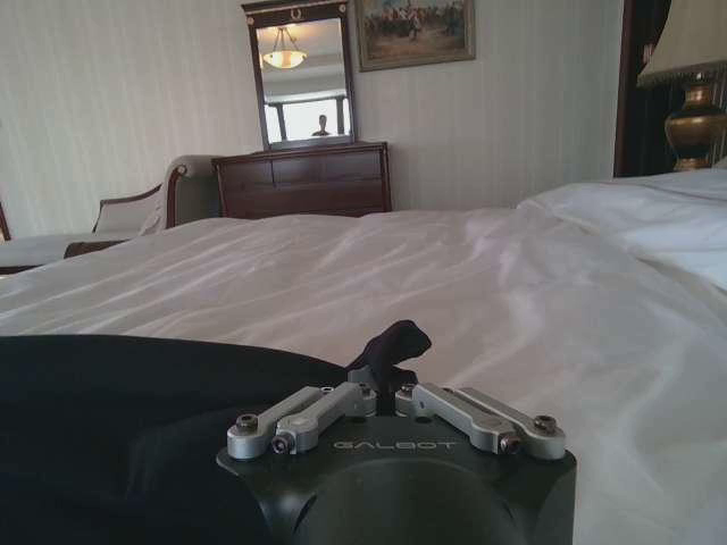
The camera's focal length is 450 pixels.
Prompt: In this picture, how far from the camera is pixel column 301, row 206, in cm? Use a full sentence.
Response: From the viewpoint of this photo, pixel column 301, row 206 is 293.9 centimetres away.

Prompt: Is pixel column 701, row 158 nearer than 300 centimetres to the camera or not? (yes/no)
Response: yes

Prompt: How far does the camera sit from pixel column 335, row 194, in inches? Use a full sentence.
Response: Along the camera's viewing axis, pixel column 335, row 194 is 114.0 inches out.

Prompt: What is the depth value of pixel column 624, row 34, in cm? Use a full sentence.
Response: Pixel column 624, row 34 has a depth from the camera of 281.2 centimetres.

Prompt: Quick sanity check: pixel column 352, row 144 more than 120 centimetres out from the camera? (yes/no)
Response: yes

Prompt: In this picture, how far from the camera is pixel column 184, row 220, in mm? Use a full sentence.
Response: Relative to the camera, pixel column 184, row 220 sits at a depth of 2901 millimetres.

